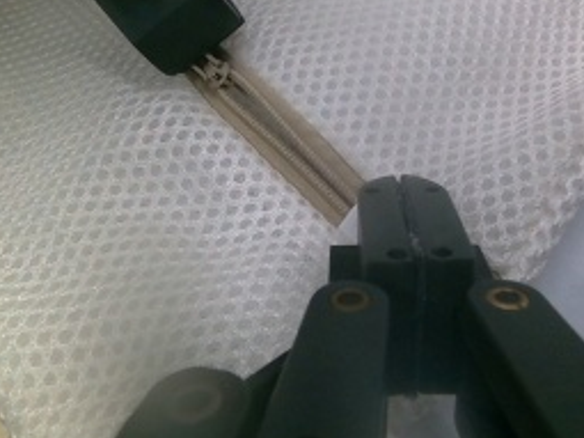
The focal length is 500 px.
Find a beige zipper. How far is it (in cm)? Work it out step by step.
Location: (246, 102)
Opposite edges: (259, 153), (297, 113)
Span in the image = √((297 - 259)² + (153 - 113)²) = 55 px
Actual span ≈ 1.3 cm
Depth = focal length · actual span / span in the image = 500 · 1.3 / 55 = 11.8 cm
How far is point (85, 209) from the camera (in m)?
0.101
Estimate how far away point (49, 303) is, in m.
0.092
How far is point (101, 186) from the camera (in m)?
0.103
